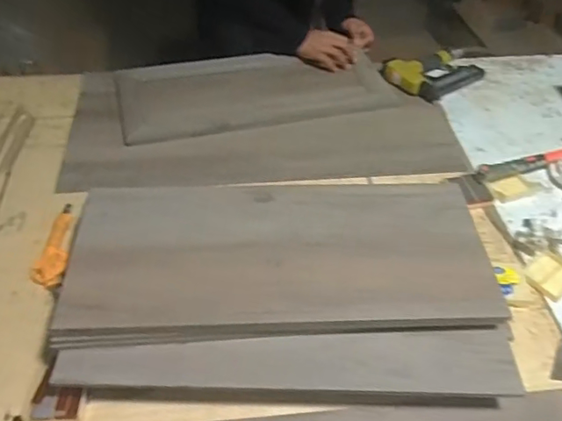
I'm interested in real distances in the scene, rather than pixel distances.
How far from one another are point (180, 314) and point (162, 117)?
0.498 metres

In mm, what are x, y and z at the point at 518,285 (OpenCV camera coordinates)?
(356, 112, 804)

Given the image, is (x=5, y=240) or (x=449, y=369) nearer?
(x=449, y=369)

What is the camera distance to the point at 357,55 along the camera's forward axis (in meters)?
1.247

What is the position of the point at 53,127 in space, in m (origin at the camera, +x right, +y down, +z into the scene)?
(-0.436, -0.159, 1.027)

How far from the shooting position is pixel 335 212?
0.700 meters

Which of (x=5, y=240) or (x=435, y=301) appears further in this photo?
(x=5, y=240)

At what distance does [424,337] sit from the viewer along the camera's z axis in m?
0.652

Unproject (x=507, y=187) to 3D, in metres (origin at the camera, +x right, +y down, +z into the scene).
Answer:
(0.428, -0.044, 1.013)

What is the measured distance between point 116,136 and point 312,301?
1.790 feet

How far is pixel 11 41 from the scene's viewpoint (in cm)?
174.2

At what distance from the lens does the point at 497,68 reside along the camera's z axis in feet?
4.215

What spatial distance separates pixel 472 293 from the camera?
0.681 m

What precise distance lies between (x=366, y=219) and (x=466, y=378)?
0.225m

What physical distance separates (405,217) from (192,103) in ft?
1.805

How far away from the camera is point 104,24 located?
192.9cm

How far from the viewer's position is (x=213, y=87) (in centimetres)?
111.9

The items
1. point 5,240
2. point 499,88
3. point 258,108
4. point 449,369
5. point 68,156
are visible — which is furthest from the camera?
point 499,88

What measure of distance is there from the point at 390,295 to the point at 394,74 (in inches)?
23.68

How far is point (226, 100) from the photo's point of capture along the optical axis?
3.594 ft

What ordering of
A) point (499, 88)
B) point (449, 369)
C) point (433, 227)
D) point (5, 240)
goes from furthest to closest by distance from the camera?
point (499, 88), point (5, 240), point (433, 227), point (449, 369)

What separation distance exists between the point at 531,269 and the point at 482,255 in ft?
0.624
